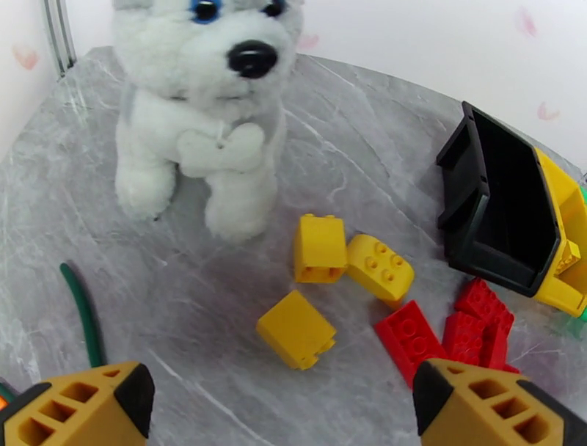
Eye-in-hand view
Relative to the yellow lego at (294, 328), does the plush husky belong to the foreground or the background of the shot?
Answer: the foreground
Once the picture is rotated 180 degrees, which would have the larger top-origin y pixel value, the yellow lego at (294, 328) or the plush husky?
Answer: the plush husky
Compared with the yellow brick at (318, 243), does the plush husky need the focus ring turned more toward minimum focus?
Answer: yes
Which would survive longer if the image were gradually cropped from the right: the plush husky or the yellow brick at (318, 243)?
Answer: the plush husky
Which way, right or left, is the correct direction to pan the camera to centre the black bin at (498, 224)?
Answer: right
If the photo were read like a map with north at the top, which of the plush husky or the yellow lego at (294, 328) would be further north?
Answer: the plush husky
